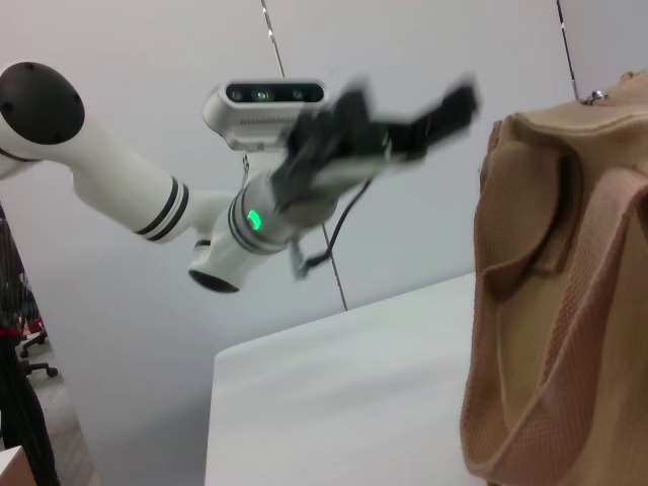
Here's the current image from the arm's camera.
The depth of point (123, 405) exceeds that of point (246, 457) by 33 cm.
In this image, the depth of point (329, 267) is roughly 86 cm.
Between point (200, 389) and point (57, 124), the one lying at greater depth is point (200, 389).
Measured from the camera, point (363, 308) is 85 cm away.
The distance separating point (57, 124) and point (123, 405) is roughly 47 cm.
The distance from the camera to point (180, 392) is 84 cm.
